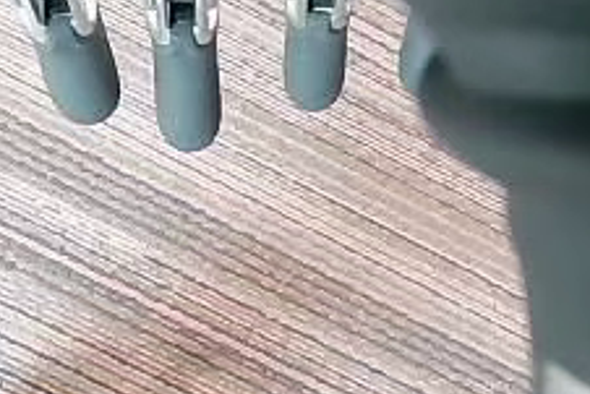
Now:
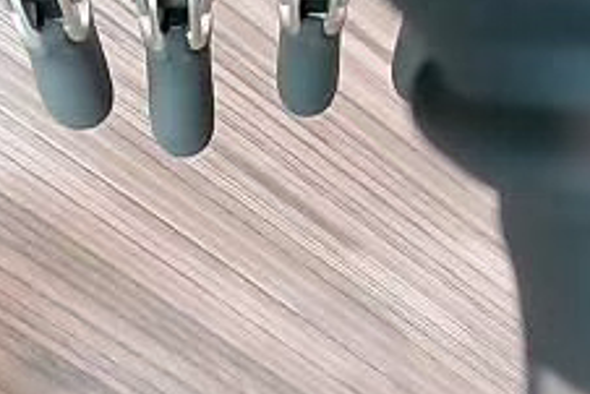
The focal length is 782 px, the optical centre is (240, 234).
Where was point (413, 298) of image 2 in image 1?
out of view
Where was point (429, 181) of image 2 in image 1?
out of view
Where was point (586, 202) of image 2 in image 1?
on the gripper
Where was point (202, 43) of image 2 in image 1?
on the gripper
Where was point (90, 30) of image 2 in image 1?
on the gripper
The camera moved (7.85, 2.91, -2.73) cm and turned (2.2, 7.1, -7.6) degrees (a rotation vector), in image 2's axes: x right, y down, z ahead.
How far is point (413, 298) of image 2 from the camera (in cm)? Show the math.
Same point in image 1: out of view, so can't triangulate
Depth by eye ≈ 53.7 cm
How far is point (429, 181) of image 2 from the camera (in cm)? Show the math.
Same point in image 1: out of view, so can't triangulate
Depth by eye ≈ 56.5 cm
